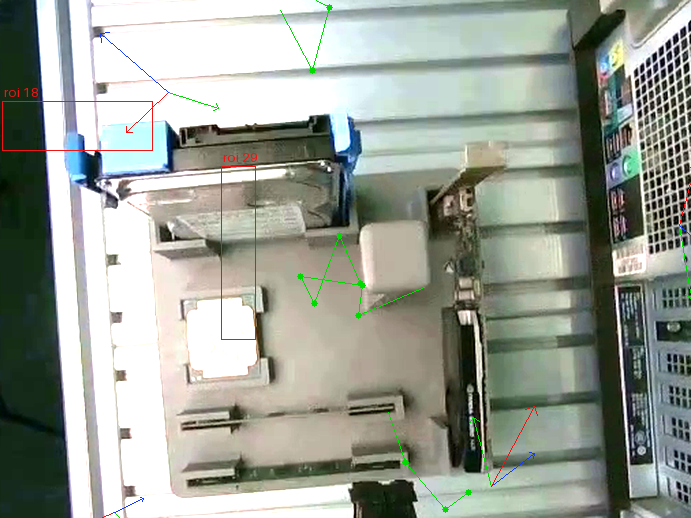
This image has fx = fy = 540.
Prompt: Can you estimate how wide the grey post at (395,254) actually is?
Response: About 28mm across.

